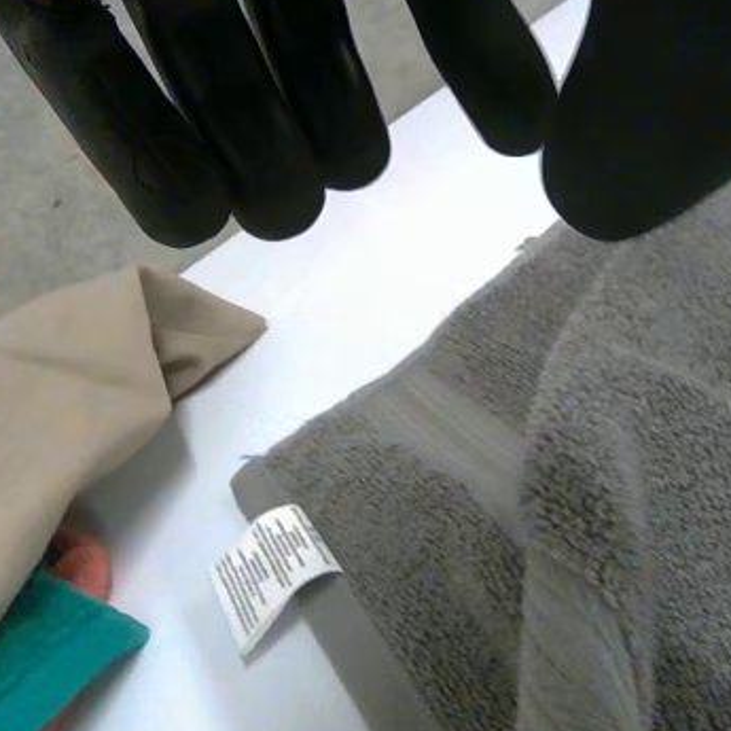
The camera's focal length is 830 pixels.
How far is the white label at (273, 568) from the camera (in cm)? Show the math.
Real size ≈ 4.4 cm
Opposite edges: (225, 613), (315, 530)
Apparent size = √((315 − 225)² + (613 − 530)²) = 122 px
Depth = focal length × real size / apparent size = 830 × 4.4 / 122 = 29.9 cm
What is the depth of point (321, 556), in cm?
28.8
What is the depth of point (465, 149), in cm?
58.5
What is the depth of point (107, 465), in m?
0.335
